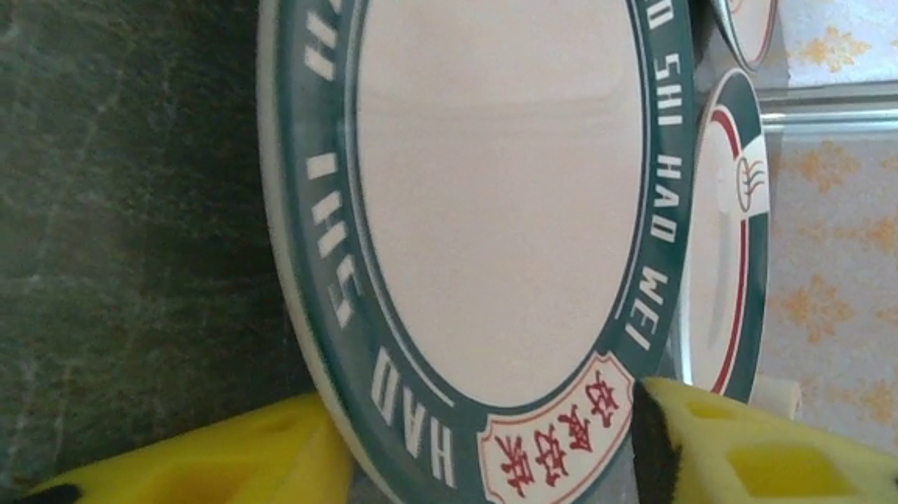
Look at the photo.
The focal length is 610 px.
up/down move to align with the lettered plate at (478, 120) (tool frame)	up by 0.028 m
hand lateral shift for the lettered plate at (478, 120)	left by 0.005 m
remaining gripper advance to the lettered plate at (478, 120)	0.054 m
